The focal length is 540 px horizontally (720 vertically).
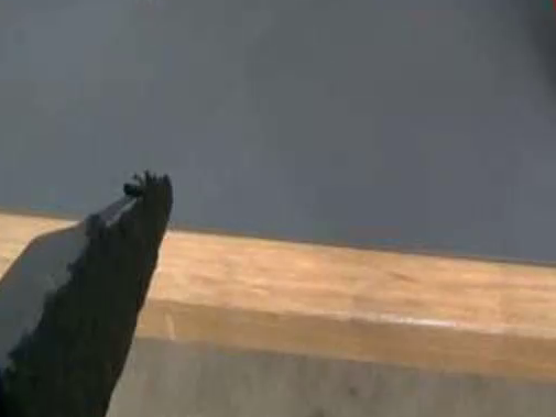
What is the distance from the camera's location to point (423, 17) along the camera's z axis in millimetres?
273

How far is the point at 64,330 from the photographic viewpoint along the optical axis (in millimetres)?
87

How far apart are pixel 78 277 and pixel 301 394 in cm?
84.0

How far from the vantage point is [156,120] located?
0.259 meters

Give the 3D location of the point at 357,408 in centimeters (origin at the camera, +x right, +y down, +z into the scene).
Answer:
(13.0, 24.4, 86.5)

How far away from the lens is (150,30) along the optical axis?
0.300 metres

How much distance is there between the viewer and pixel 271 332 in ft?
0.639

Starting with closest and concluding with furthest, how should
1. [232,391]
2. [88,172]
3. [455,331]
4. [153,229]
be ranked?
[153,229] < [455,331] < [88,172] < [232,391]

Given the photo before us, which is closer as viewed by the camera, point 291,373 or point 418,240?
point 418,240

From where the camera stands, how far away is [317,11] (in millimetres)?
287

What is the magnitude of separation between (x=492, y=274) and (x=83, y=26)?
0.802 feet

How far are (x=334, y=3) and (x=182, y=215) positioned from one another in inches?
5.06

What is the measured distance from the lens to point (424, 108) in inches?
9.30

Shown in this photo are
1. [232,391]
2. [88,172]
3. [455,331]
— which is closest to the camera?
[455,331]

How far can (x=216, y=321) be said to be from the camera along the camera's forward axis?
0.200 metres

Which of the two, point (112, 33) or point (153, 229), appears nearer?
point (153, 229)

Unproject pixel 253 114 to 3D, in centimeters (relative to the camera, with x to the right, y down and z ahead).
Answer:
(-1.0, -3.2, 25.0)

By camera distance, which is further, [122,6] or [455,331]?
[122,6]

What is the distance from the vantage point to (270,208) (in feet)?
0.714

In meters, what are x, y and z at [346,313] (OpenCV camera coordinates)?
(0.024, 0.027, 0.186)

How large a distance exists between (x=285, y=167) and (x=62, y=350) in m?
0.149

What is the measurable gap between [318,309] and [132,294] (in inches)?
3.61

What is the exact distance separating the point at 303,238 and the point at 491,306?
72 mm
